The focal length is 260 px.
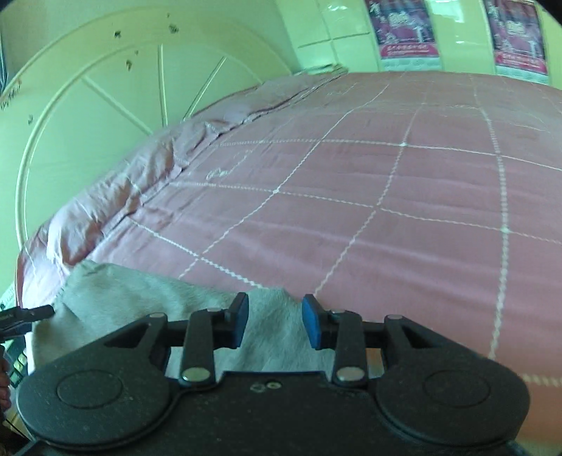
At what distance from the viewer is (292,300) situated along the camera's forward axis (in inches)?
7.67

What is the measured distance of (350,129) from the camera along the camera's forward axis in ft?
1.484

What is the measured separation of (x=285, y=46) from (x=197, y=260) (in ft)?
5.739

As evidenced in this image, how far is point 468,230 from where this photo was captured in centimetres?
20.6

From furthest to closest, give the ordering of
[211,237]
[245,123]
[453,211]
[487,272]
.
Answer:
[245,123], [211,237], [453,211], [487,272]

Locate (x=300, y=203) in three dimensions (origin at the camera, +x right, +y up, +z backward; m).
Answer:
(0.030, 0.046, -0.329)

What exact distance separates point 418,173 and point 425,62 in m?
1.449

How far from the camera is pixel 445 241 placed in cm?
20.9

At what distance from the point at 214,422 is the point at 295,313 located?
0.477ft

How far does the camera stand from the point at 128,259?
0.368 meters

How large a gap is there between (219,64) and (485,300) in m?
1.352

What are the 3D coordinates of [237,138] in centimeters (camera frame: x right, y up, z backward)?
(-9.8, 25.4, -62.2)

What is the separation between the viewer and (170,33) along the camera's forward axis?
2.668 feet

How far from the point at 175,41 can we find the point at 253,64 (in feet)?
1.632

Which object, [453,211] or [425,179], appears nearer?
[453,211]

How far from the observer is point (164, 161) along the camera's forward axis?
2.058 ft

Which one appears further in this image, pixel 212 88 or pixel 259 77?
pixel 259 77

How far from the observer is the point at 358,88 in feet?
2.435

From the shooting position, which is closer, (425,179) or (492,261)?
(492,261)

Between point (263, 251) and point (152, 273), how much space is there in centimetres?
15.5

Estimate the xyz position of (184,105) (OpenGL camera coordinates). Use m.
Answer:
(-0.395, 0.574, -0.976)

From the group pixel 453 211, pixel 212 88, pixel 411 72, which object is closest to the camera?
pixel 453 211

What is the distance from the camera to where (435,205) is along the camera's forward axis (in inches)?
9.64
